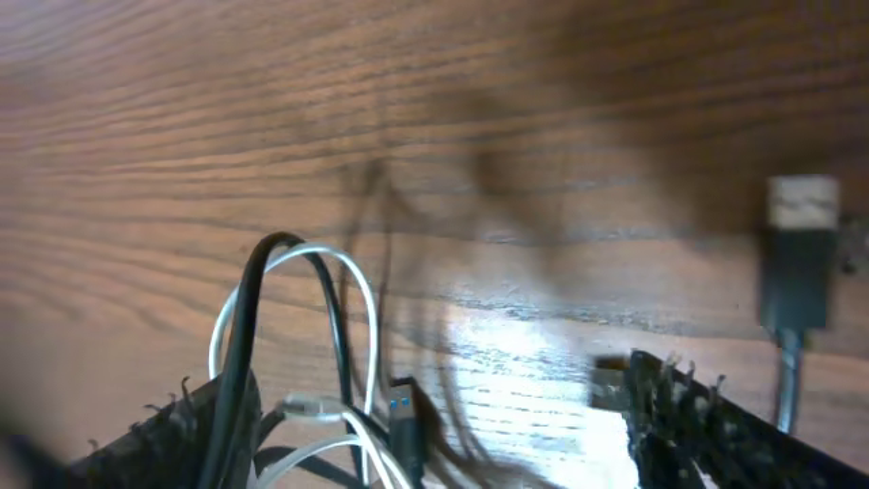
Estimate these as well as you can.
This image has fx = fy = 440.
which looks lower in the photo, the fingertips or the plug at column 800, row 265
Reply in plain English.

In the photo, the fingertips appear lower than the plug at column 800, row 265.

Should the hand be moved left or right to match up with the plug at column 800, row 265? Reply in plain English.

It's right for the plug at column 800, row 265.

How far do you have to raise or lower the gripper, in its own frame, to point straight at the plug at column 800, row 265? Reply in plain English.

0.7 inches up in the wrist view.

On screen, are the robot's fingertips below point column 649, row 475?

No.

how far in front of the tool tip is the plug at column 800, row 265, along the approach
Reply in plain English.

About 1.3 inches, forward only.

